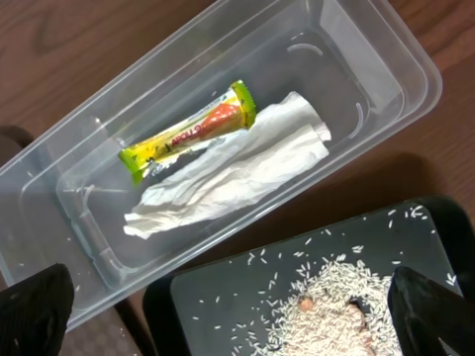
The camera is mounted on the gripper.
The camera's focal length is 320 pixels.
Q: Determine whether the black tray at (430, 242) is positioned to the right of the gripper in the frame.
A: Yes.
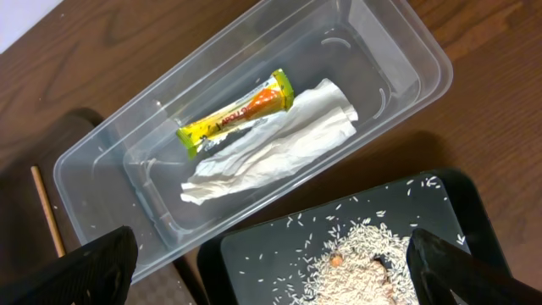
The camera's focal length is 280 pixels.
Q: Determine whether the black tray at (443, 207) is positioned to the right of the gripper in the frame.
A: Yes.
